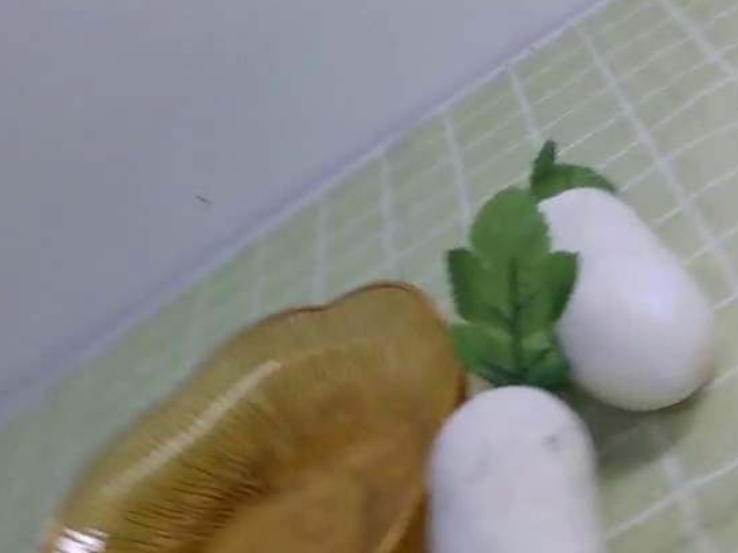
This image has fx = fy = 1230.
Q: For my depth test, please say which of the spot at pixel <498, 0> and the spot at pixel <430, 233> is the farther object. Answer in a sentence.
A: In terms of distance to the camera, between the spot at pixel <498, 0> and the spot at pixel <430, 233> the larger belongs to the spot at pixel <498, 0>.
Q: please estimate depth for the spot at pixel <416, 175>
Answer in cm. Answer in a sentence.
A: From the lens, the spot at pixel <416, 175> is about 72 cm away.
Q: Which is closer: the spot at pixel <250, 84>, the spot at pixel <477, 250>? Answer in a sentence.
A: Comparing the spot at pixel <250, 84> with the spot at pixel <477, 250>, the nearer to the camera is the spot at pixel <477, 250>.
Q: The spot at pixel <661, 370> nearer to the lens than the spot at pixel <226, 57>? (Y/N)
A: Y
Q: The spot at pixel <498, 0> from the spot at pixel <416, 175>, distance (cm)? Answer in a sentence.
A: Measured point to point, the spot at pixel <498, 0> and the spot at pixel <416, 175> are 13 cm apart.
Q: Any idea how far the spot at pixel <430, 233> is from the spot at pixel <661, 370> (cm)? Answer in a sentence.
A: The actual distance between the spot at pixel <430, 233> and the spot at pixel <661, 370> is close to 27 cm.
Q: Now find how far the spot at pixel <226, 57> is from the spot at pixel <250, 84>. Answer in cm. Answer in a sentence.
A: The spot at pixel <250, 84> and the spot at pixel <226, 57> are 2 cm apart.
